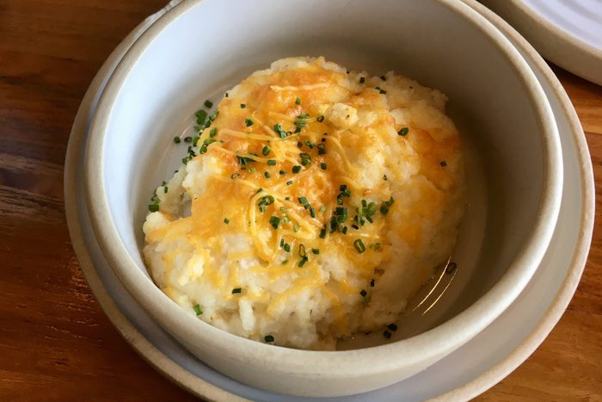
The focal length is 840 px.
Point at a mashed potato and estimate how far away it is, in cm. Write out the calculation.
Position in the image: (309, 205)
Endpoints: (162, 287), (451, 122)
Size in pixels = √((451 - 162)² + (287 - 122)²) = 333 px
Physical size ≈ 10.5 cm
Depth = focal length × physical size / size in pixels = 840 × 10.5 / 333 = 26.5 cm
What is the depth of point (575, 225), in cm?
24.9
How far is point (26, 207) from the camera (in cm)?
28.2
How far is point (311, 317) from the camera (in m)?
0.26
